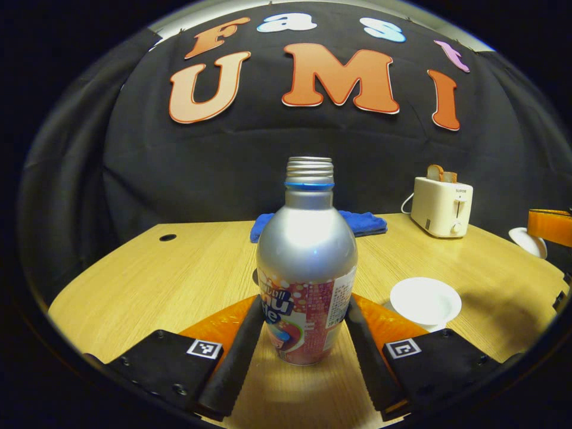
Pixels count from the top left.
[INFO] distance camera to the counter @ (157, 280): 263 mm
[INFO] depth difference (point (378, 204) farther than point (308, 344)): 481 mm
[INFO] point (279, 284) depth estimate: 93 mm
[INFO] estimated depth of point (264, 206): 576 mm
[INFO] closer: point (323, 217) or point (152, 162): point (323, 217)
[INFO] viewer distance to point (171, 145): 472 mm
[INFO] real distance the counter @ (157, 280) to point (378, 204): 653 mm
